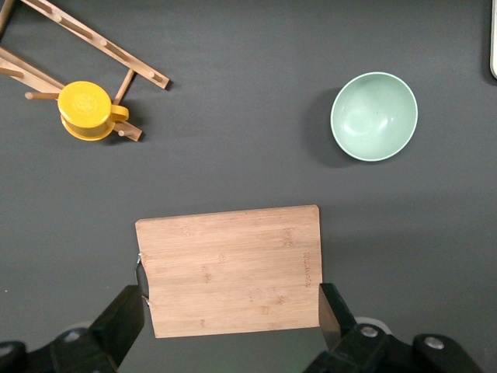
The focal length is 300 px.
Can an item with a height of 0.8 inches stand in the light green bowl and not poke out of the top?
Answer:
Yep.
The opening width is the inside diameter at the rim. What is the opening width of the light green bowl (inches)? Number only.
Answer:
4.9
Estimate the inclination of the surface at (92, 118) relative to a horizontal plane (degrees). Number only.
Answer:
28
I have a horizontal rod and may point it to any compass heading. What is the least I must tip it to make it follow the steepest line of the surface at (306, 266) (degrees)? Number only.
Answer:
1
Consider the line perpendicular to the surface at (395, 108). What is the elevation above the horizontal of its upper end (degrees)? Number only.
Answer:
46
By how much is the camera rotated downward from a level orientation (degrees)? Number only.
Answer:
80
